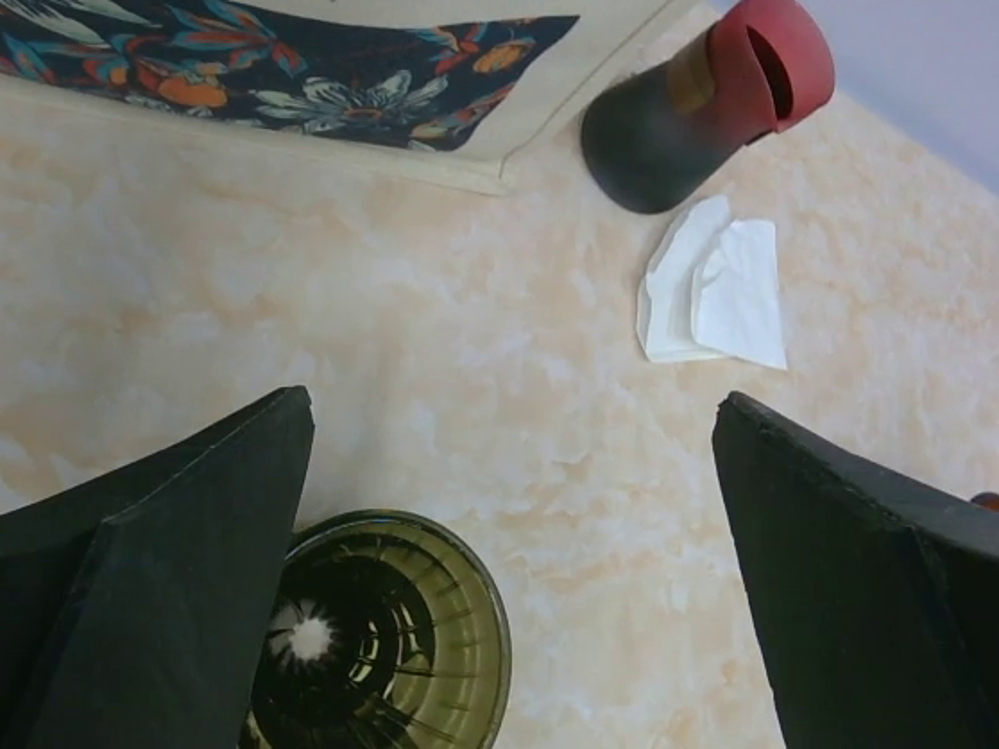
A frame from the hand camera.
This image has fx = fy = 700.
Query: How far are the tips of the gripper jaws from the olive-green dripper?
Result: 7.2 inches
